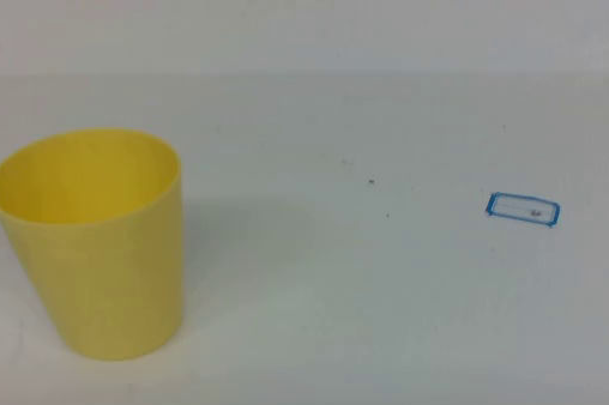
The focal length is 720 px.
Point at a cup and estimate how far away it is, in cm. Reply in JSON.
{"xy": [92, 243], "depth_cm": 27.0}
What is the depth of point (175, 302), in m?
0.32
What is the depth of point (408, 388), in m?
0.30
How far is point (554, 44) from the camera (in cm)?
50.9
